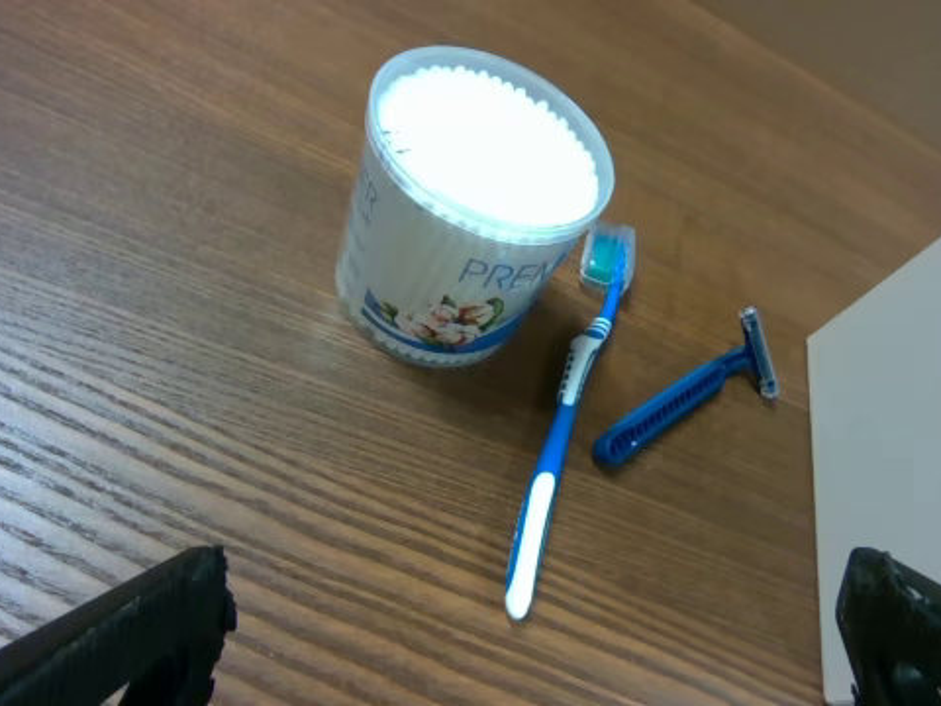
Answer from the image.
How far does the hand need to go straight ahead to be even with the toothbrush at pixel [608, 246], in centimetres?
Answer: 22.6 cm
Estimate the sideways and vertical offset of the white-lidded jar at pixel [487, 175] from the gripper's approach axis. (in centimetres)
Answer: Left: 1.5 cm / up: 3.6 cm
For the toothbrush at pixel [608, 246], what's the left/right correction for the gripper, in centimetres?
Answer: Right: 3.3 cm
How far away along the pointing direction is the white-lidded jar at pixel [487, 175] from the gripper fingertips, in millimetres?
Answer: 125 mm
